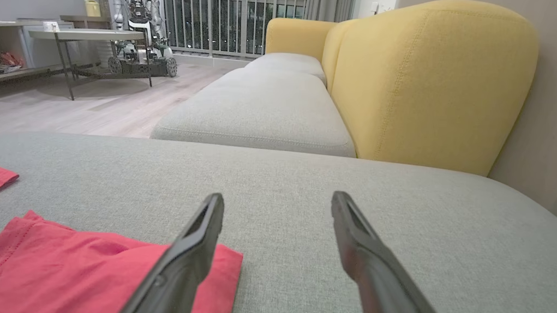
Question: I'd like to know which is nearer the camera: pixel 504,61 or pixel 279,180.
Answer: pixel 279,180

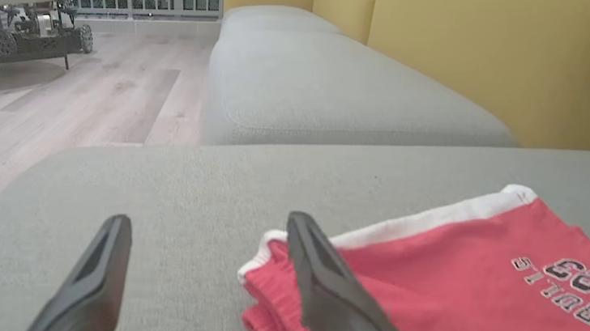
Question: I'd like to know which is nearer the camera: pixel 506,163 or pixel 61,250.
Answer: pixel 61,250

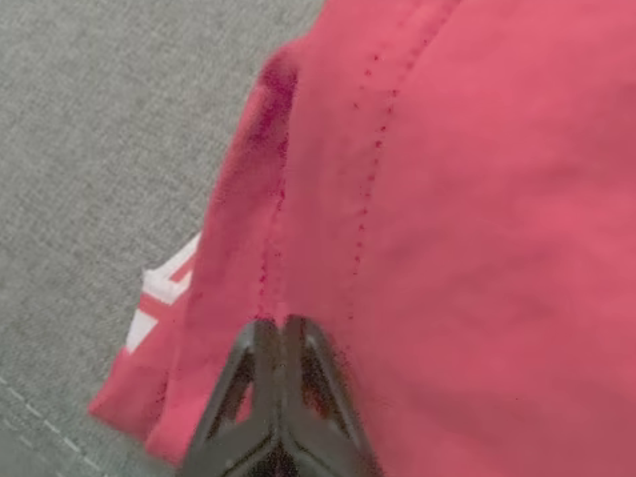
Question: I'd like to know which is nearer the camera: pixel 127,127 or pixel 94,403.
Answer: pixel 94,403

